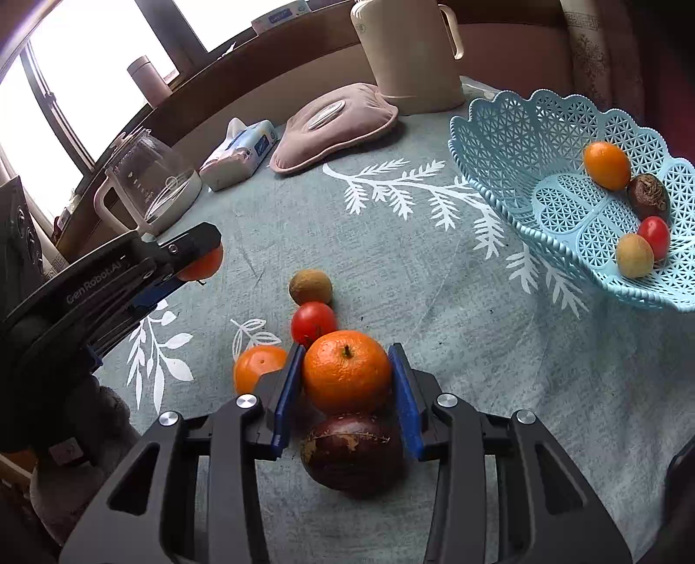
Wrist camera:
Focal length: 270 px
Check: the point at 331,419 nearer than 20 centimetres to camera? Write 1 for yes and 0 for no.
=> 1
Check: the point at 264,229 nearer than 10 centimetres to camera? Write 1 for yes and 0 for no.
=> 0
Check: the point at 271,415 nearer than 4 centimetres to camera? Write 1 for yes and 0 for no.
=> 0
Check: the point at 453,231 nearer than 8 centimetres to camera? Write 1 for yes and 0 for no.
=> 0
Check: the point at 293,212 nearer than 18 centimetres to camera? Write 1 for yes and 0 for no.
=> 0
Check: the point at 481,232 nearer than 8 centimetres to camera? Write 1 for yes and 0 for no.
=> 0
